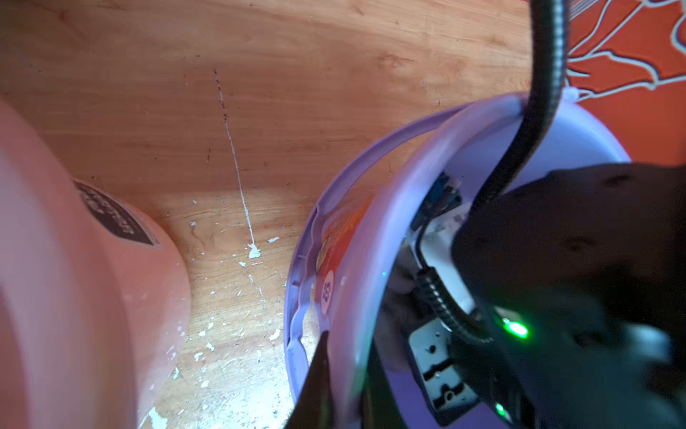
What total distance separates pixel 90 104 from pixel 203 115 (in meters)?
0.083

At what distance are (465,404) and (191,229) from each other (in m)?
0.247

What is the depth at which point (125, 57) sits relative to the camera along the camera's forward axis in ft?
0.700

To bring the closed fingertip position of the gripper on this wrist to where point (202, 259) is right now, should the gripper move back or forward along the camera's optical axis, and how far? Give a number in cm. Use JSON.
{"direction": "forward", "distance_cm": 12.0}

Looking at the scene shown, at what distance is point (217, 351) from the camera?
0.211 meters

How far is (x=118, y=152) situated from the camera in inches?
8.01

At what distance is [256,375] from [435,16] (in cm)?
48.3

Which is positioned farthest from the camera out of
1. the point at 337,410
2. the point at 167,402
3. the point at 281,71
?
the point at 281,71

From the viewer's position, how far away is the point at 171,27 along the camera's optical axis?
0.230 meters

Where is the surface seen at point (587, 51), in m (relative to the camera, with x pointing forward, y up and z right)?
(0.473, 0.289, 0.475)

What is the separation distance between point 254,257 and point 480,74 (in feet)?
1.350

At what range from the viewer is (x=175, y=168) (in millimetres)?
217

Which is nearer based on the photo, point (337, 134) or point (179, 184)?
point (179, 184)

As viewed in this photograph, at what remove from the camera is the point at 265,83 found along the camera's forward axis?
0.255 metres

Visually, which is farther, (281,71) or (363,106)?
(363,106)

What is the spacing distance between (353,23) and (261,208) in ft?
0.809

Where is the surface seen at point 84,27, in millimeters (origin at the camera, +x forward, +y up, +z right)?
(205, 144, -226)

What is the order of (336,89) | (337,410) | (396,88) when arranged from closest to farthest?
(337,410) < (336,89) < (396,88)

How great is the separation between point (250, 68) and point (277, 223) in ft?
0.507

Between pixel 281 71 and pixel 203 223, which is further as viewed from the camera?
pixel 281 71

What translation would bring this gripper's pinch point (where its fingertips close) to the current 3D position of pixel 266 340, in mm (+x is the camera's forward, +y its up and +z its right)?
(130, -66, -75)

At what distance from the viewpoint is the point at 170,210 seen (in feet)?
0.694

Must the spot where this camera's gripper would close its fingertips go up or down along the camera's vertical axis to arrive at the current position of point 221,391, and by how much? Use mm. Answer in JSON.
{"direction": "down", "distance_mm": 99}

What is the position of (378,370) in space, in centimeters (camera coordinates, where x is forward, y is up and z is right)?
(7.4, -4.7, 1.0)

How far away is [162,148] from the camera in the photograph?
21.5 centimetres

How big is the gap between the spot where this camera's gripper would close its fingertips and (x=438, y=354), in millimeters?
99

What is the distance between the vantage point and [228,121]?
0.780 ft
